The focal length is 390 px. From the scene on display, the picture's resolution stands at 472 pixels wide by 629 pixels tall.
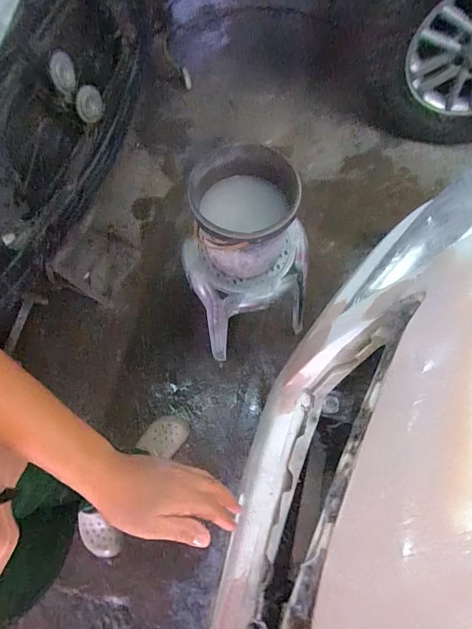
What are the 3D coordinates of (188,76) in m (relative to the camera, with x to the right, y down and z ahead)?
(-0.233, -1.163, 1.900)

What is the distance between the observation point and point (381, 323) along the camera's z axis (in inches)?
21.36

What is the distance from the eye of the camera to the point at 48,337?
1.366 meters

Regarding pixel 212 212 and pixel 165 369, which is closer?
pixel 212 212

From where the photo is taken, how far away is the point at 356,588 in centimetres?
35.3

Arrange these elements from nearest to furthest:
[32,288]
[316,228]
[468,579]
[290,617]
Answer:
1. [468,579]
2. [290,617]
3. [32,288]
4. [316,228]

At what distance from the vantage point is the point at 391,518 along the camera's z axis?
14.47 inches

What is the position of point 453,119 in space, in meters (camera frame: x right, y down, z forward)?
(0.907, -0.812, 1.620)

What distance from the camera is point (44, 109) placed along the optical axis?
1.003m

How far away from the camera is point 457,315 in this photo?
0.433 m

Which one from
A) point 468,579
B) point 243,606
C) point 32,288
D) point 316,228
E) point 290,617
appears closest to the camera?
point 468,579

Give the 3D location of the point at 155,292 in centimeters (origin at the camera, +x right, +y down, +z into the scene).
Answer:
(-31.3, -8.4, 151.5)

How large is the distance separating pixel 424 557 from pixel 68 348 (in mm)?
1294

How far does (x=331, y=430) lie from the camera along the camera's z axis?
776mm

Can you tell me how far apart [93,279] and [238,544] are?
1.177 metres

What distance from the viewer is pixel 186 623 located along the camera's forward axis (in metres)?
1.116

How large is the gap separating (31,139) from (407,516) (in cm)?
114.6

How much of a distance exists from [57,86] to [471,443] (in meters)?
1.195

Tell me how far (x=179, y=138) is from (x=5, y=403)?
5.537 ft

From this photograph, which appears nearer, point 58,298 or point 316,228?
point 58,298

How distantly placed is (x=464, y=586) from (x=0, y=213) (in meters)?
1.183

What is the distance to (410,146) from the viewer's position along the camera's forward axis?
1.718 m

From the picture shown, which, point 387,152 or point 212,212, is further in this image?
point 387,152
